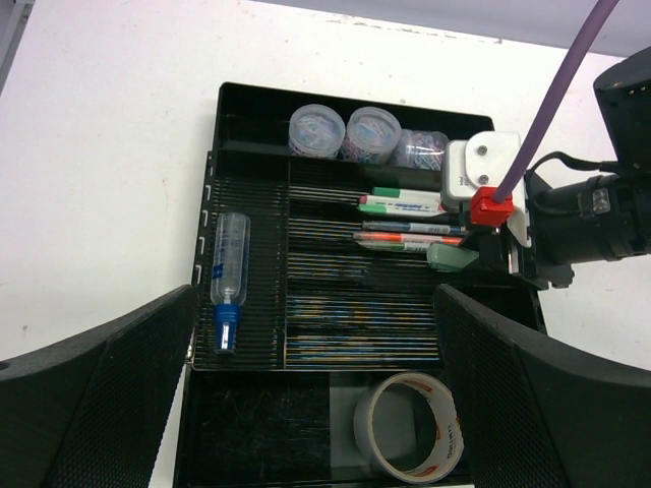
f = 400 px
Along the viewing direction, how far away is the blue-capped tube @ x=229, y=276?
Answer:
Around 0.36 m.
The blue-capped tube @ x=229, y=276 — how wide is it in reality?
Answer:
Around 0.03 m.
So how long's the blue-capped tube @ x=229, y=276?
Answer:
Around 0.13 m.
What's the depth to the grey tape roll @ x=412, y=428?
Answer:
Around 0.36 m.
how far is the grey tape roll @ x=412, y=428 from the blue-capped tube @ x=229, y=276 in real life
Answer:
Around 0.22 m.
